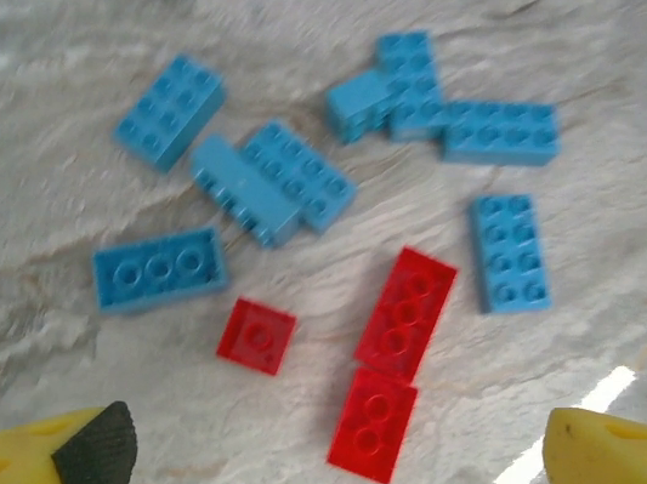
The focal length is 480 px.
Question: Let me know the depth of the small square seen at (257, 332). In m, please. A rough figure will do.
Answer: 0.24 m

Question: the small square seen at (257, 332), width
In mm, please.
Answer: 31 mm

